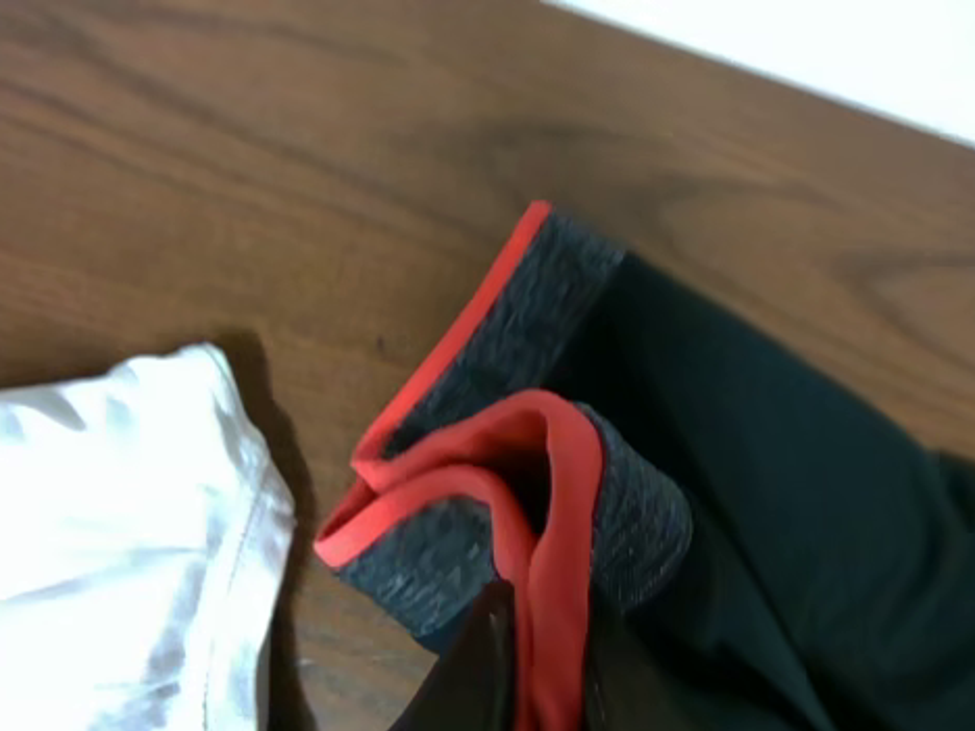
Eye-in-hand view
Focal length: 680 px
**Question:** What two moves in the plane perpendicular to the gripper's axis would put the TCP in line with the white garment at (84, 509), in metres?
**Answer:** 0.141 meters to the left / 0.055 meters down.

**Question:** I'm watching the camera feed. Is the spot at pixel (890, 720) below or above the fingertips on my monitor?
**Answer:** Below.

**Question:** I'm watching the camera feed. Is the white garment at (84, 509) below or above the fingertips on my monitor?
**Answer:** Above.

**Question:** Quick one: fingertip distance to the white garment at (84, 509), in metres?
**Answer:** 0.179 meters.

